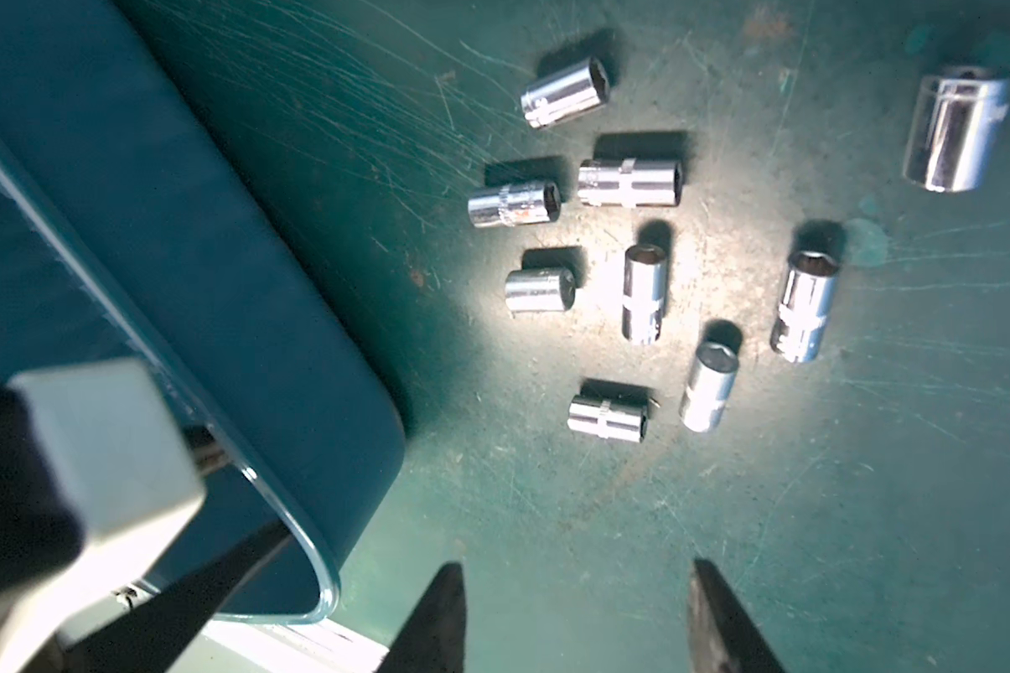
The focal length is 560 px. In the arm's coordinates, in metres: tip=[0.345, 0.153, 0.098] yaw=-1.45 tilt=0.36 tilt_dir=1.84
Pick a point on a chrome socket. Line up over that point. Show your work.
Chrome socket: pixel (811, 268)
Where the gripper would land: (670, 326)
Offset right in the image ≈ 0.034 m
Offset up in the image ≈ 0.028 m
Image right, in the arm's axes = (cos(yaw), sin(yaw)) = (cos(-1.45), sin(-1.45)) = (0.121, -0.993)
Image up, in the arm's axes = (-sin(yaw), cos(yaw)) = (0.993, 0.121)
Move = offset right × image right + offset up × image up = 0.034 × (0.121, -0.993) + 0.028 × (0.993, 0.121) = (0.032, -0.030) m
New position = tip + move = (0.345, 0.153) + (0.032, -0.030) = (0.377, 0.123) m
Distance to move = √(0.032² + (-0.030)²) = 0.044 m
Lined up to begin with (within 0.02 m)? 0.044 ≥ 0.02, so no
